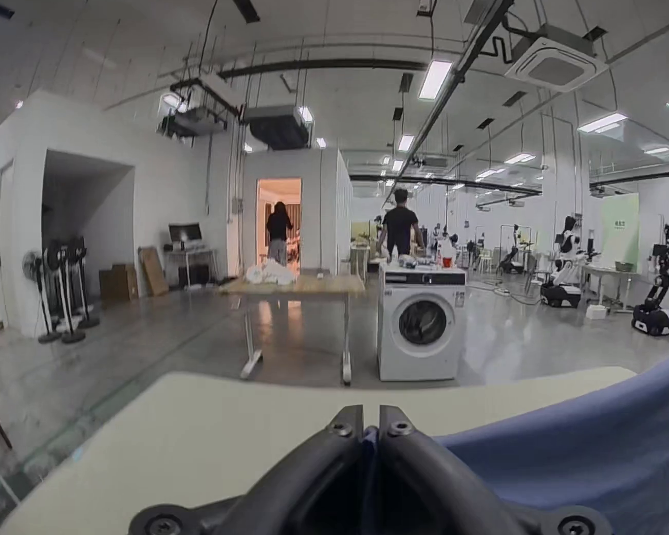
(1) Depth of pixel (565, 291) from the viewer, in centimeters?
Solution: It's roughly 367.4 cm from the lens.
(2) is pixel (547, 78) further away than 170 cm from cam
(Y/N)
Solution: Y
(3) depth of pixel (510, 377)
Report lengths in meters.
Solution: Its depth is about 1.888 m.
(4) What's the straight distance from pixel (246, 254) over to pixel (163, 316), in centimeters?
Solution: approx 361.7 cm
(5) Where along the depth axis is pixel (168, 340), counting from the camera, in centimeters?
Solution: The camera is 272.3 cm from pixel (168, 340).
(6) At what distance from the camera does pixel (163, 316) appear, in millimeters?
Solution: The camera is 3535 mm from pixel (163, 316).
